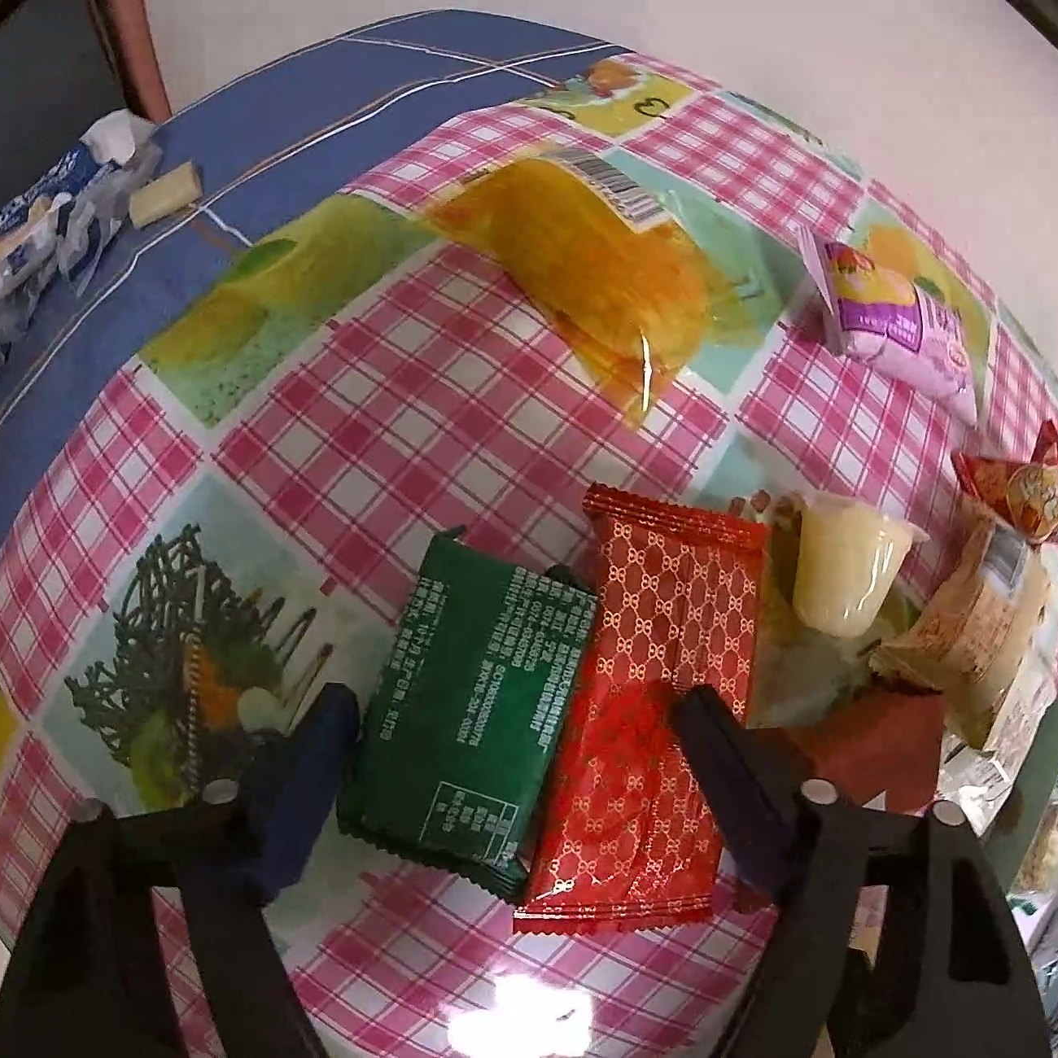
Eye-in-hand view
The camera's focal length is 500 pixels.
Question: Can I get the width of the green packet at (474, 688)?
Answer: It's about 4.1 centimeters across.

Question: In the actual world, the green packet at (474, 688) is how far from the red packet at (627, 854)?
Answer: Roughly 5.8 centimeters in a straight line.

